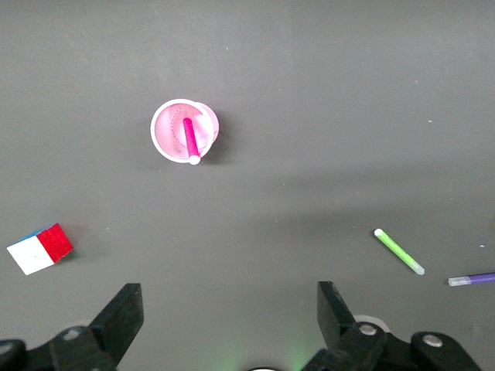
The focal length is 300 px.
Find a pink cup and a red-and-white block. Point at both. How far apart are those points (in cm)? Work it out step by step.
Pink cup: pixel (168, 137), depth: about 49.0 cm
Red-and-white block: pixel (45, 246), depth: about 52.8 cm
Difference across the image: about 29.9 cm
Depth difference = 52.8 - 49.0 = 3.8 cm
Straight-line distance = sqrt(difference across the image^2 + depth difference^2) = sqrt(29.9^2 + 3.8^2) = 30.1 cm
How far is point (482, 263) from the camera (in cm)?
58.7
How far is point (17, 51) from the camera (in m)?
0.492
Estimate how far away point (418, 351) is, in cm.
9.3
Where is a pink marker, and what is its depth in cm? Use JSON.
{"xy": [195, 158], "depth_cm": 42.2}
